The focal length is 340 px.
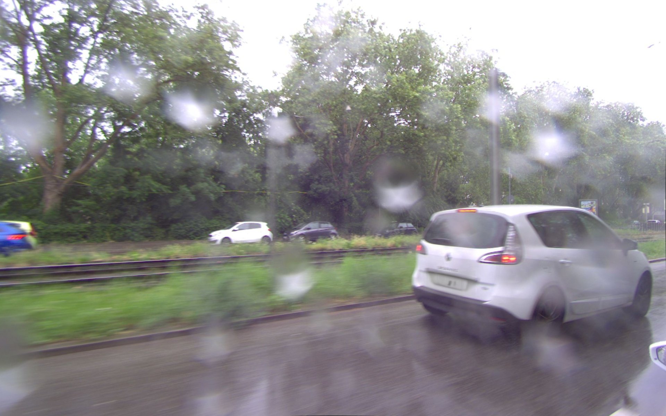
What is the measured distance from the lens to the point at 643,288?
205 inches

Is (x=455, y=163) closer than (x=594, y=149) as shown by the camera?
Yes

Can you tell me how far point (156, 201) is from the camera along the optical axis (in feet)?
77.8

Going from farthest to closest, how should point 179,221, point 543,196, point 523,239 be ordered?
point 543,196 > point 179,221 > point 523,239

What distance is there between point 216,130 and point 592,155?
49.8 metres

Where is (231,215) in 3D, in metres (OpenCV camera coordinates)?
(-8.17, 0.35, 26.80)

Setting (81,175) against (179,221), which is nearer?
(179,221)

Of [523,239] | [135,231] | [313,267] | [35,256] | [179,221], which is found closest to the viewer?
[523,239]

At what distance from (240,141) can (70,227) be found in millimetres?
12442

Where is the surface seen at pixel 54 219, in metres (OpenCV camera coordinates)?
(-17.05, 0.53, 20.73)

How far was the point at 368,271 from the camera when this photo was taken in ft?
19.8

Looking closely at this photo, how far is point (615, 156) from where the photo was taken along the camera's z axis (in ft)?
175

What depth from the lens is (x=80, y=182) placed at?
2337 cm

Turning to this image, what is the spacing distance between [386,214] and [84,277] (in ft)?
96.5

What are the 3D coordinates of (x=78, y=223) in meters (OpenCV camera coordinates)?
(-15.58, 0.77, 20.67)

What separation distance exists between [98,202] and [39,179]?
4710 millimetres

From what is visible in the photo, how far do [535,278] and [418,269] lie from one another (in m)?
1.27

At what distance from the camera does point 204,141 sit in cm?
2285

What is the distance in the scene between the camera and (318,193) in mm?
28530

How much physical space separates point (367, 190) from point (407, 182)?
4863 millimetres

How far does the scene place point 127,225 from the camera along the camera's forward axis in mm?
21881

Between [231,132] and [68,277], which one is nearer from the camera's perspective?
[68,277]

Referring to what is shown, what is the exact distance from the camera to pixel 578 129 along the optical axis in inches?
1788
